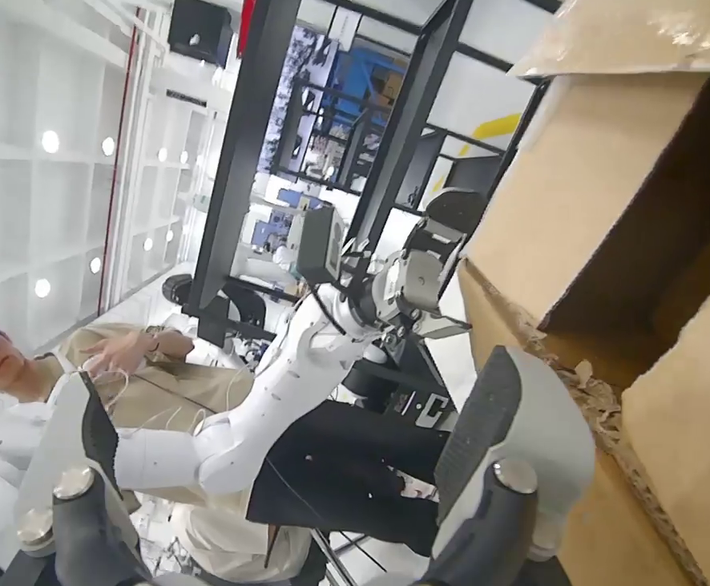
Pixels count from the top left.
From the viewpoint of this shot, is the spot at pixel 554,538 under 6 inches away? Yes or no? yes
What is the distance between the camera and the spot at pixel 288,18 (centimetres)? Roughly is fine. 92
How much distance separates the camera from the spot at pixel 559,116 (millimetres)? 265
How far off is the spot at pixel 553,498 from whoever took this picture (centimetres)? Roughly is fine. 8
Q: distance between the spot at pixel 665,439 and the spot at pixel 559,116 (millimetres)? 204
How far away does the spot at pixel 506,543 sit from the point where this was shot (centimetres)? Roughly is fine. 7
